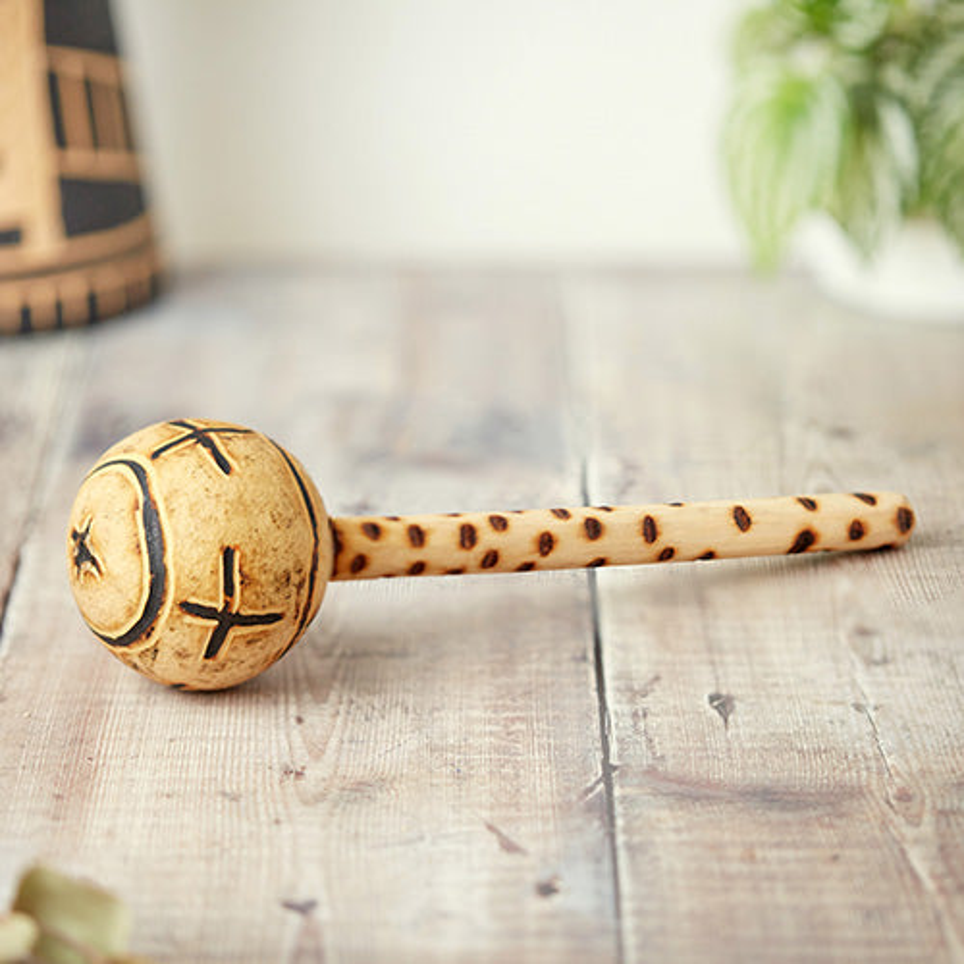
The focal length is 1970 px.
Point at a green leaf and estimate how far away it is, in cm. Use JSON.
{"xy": [783, 153], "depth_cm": 70.2}
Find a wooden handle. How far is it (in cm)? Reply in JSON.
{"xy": [615, 533], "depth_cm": 52.8}
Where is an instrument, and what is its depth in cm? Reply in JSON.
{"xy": [270, 546], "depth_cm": 47.7}
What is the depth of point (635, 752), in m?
0.491
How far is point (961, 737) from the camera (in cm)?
49.4
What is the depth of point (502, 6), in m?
0.804
